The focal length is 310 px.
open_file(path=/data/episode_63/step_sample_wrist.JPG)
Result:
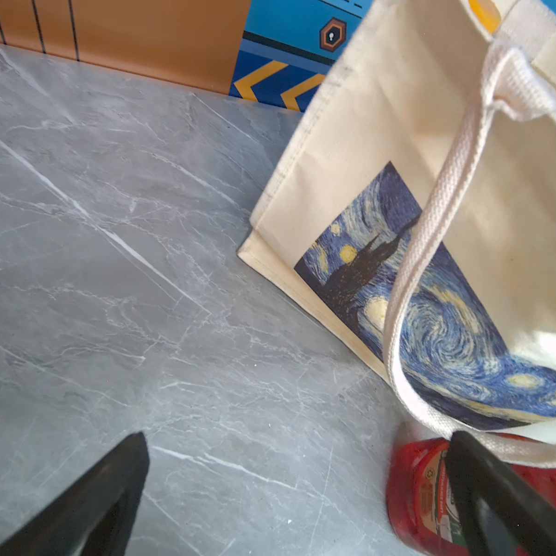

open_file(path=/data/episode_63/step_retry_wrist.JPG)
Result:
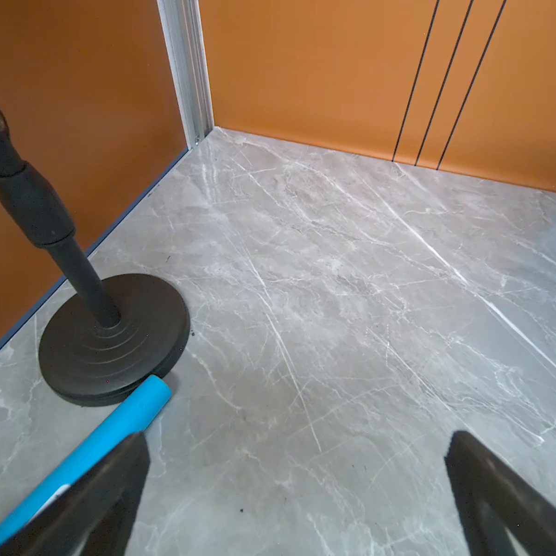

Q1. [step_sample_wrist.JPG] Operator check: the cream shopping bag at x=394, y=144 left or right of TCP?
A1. right

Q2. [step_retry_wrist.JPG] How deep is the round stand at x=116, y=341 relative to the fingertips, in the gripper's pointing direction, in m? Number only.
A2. 0.132

